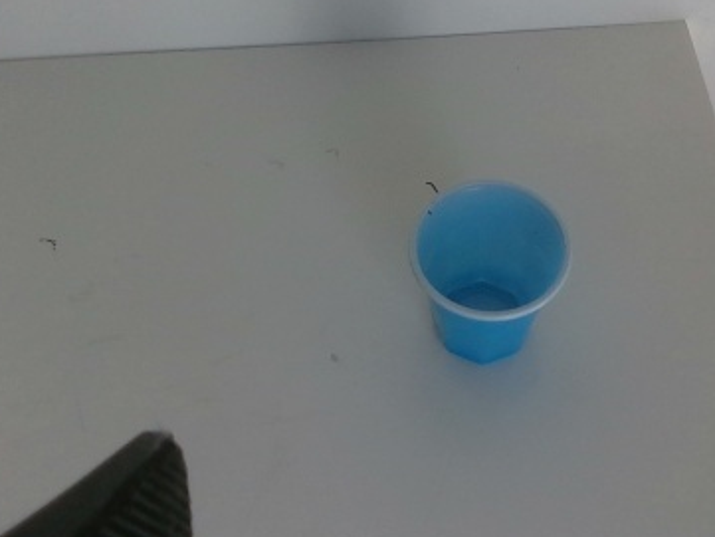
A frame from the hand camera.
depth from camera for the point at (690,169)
Around 509 mm.
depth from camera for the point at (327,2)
Around 544 mm.
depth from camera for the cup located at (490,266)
Around 462 mm.
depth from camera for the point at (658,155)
Around 515 mm.
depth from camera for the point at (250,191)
Around 526 mm.
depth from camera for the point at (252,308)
Around 487 mm.
